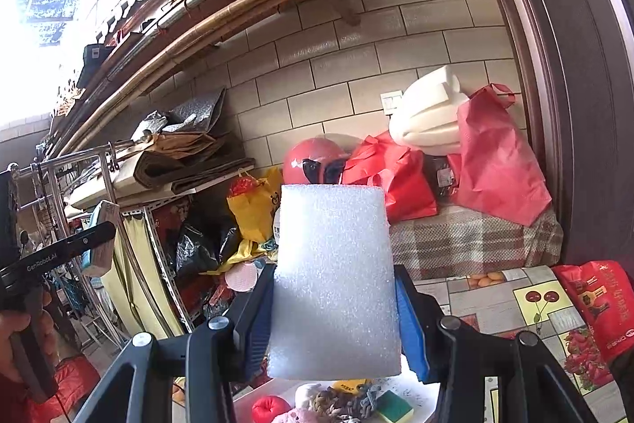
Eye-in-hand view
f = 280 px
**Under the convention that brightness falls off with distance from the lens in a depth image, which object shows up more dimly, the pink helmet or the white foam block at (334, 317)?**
The pink helmet.

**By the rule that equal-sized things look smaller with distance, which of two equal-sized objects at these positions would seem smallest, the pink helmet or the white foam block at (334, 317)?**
The pink helmet.

